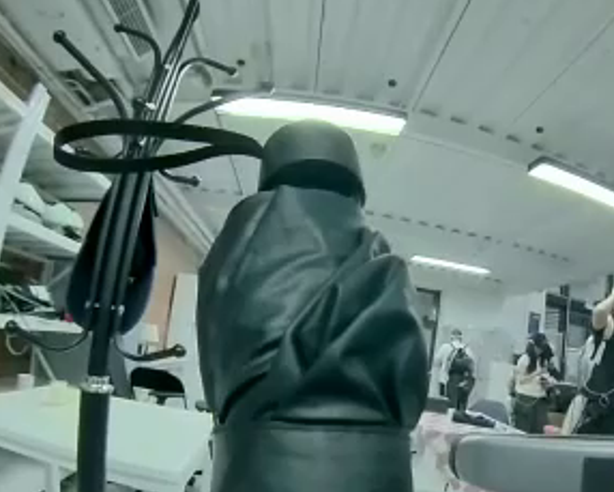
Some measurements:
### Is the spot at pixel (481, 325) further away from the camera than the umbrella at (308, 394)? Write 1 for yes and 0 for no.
1

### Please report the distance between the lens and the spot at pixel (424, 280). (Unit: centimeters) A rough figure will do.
483 centimeters

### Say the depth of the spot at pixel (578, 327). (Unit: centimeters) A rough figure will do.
460 centimeters

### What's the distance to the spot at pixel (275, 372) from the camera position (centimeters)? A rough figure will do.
8 centimeters

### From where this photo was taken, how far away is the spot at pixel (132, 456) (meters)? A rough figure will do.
0.59 meters

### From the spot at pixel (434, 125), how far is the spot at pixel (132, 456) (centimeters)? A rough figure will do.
263 centimeters

